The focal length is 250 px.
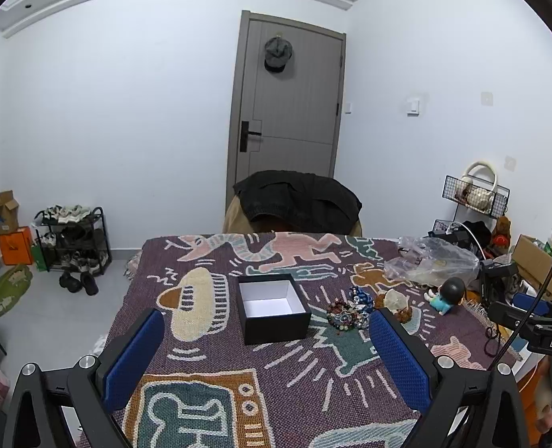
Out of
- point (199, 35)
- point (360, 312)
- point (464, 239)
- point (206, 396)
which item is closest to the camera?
point (206, 396)

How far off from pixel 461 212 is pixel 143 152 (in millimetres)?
1996

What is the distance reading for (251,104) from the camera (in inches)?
65.62

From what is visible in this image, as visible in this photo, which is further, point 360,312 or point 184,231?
point 184,231

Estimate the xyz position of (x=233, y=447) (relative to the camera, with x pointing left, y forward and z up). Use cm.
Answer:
(4.5, 18.8, -25.1)

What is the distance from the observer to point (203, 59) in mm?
1447

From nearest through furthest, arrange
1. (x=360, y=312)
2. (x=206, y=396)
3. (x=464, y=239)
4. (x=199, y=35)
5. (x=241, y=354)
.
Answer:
(x=206, y=396), (x=241, y=354), (x=360, y=312), (x=464, y=239), (x=199, y=35)

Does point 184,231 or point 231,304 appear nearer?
point 231,304

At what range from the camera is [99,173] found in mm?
1512

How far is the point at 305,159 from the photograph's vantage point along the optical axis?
76.87 inches

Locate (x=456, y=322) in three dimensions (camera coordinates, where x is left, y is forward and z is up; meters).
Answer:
(-0.413, 0.413, -0.214)

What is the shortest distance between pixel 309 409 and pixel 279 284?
0.804ft

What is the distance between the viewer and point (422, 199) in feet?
3.674

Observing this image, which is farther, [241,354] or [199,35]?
[199,35]

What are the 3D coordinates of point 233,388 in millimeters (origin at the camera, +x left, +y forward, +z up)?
(55, 269, -217)

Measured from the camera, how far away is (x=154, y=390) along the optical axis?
0.776 ft

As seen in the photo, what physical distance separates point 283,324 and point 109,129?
186.1cm

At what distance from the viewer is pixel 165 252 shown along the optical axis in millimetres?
579

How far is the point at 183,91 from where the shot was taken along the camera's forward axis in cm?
150.6

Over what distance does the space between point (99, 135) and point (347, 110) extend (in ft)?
6.351

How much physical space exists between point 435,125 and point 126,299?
4.580 feet

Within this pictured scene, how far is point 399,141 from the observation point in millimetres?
1255

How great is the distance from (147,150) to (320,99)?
1399 millimetres
